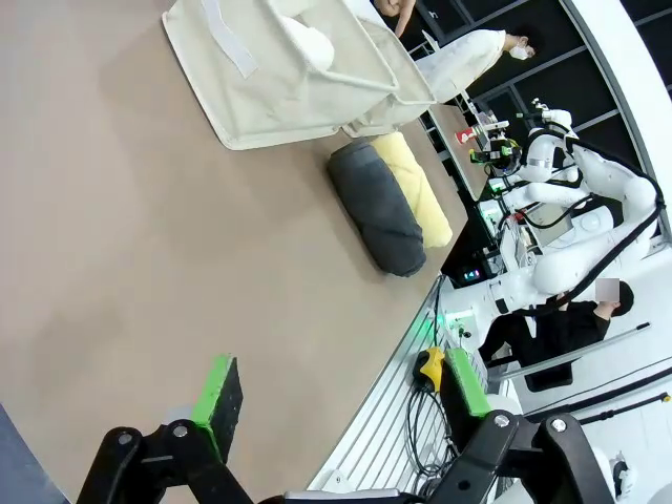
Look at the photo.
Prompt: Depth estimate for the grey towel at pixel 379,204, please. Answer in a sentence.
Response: The z-distance from the camera to the grey towel at pixel 379,204 is 0.518m.

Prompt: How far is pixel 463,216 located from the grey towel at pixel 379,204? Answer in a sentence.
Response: A string stretched from pixel 463,216 to the grey towel at pixel 379,204 would measure 0.664m.

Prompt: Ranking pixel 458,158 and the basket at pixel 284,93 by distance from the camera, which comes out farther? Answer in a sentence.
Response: Given pixel 458,158 and the basket at pixel 284,93, the farther one from the lens is pixel 458,158.

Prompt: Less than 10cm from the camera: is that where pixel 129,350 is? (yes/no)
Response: no

